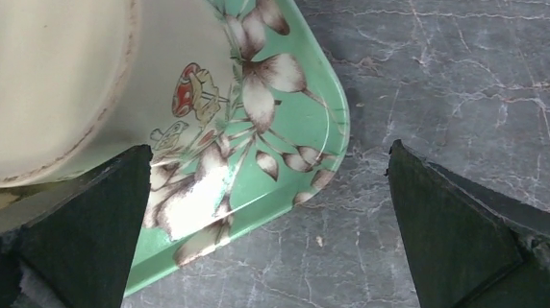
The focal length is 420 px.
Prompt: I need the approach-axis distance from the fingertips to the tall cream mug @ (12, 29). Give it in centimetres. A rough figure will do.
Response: Around 2 cm.

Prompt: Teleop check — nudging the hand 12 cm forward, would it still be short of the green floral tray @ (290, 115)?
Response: No.

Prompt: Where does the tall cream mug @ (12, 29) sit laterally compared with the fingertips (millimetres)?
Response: Left 83 mm.

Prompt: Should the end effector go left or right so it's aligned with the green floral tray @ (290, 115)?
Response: Right.

